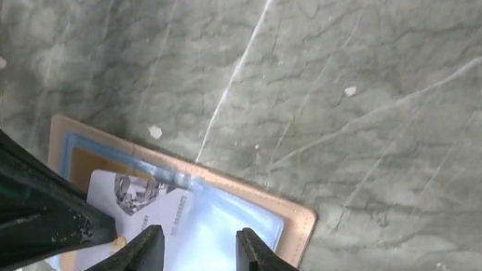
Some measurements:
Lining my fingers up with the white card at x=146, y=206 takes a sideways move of 3 centimetres to the left.
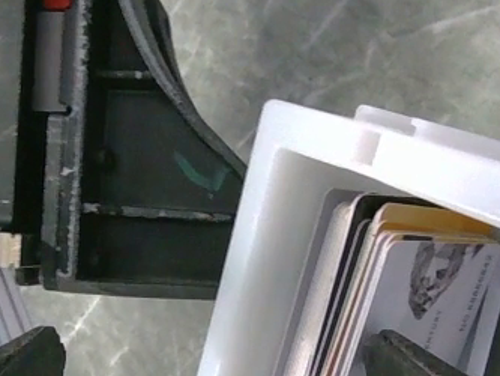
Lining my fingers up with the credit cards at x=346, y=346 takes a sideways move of 3 centimetres to the right.
